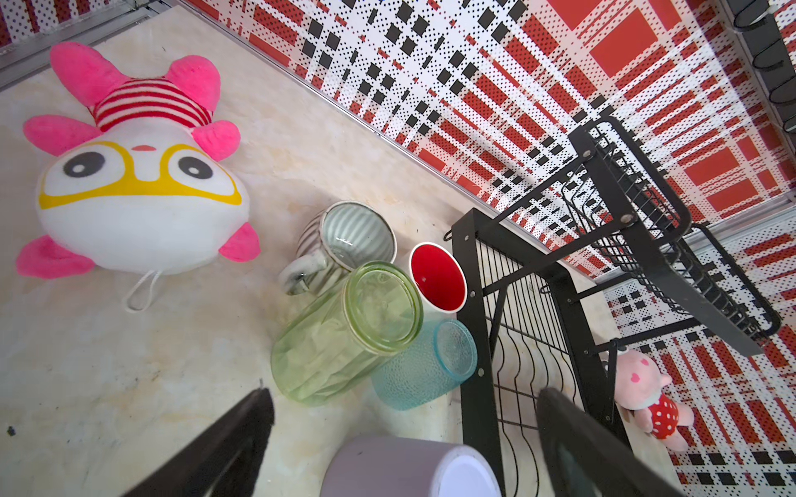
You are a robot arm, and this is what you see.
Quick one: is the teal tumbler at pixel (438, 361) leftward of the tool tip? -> no
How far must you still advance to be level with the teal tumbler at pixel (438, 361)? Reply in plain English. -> Around 0.115m to go.
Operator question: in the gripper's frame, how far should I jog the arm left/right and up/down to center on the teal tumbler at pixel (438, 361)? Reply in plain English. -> Move the gripper 0.032m to the right and 0.109m down.
